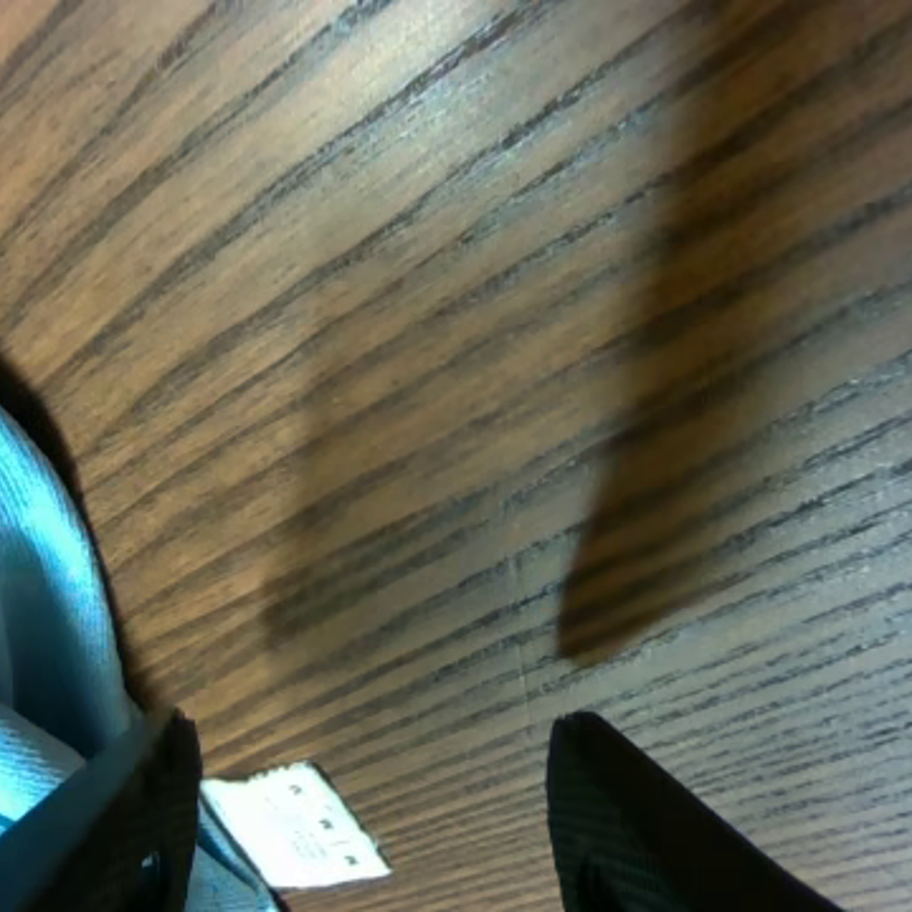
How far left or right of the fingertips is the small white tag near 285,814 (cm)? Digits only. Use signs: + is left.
+1.4

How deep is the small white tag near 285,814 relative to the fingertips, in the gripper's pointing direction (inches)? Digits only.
1.0

